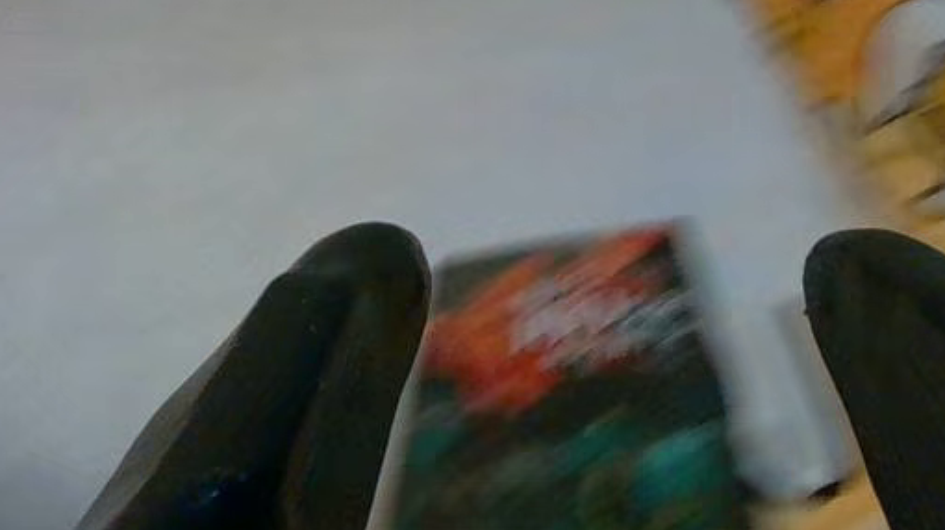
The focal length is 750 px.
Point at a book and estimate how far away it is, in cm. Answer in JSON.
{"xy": [573, 492], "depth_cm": 27.2}
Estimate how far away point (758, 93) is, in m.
0.589
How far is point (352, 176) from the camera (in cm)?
51.3
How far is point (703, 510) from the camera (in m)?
0.255
